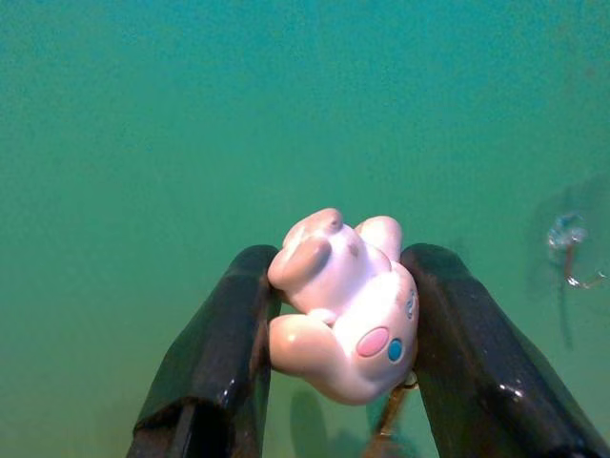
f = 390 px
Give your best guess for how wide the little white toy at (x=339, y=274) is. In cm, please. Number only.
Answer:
2.6
